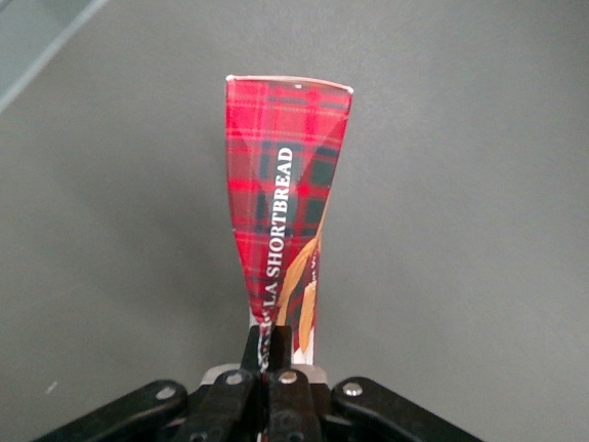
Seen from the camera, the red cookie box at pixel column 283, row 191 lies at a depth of 13.3 cm.
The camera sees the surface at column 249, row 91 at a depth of 13.5 cm.
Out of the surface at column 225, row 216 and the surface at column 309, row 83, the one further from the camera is the surface at column 225, row 216.
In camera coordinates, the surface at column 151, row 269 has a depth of 32.1 cm.
